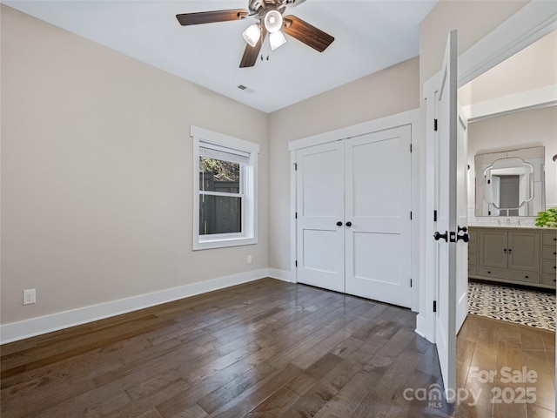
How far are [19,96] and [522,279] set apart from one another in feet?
20.1

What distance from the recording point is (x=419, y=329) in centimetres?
225

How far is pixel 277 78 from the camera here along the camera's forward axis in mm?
3244

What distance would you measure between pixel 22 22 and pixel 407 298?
444 cm

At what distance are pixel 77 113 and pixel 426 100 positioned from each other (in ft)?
10.5

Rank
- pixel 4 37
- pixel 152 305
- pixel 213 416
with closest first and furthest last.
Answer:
pixel 213 416 < pixel 4 37 < pixel 152 305

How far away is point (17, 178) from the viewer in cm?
217

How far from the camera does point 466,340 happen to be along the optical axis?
215cm

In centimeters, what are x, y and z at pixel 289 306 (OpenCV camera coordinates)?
(12, 109, 293)

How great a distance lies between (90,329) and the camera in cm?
236

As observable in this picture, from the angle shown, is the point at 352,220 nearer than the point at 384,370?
No

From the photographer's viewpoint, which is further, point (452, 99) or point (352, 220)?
point (352, 220)

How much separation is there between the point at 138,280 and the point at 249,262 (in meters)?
1.59

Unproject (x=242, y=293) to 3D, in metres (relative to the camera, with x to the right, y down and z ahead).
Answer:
(-0.47, 1.10, 3.38)

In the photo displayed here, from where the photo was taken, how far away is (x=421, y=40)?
2.31 meters

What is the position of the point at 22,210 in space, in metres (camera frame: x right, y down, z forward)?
(-2.16, 0.01, 2.19)

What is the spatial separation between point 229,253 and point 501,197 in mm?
4420

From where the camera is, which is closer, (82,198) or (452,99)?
(452,99)

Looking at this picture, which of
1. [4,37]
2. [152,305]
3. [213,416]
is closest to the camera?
[213,416]

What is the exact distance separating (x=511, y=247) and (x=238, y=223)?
4.03 meters

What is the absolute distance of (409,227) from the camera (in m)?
2.84

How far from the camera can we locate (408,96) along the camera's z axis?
9.34 ft

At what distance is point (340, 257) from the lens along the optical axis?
3436 mm
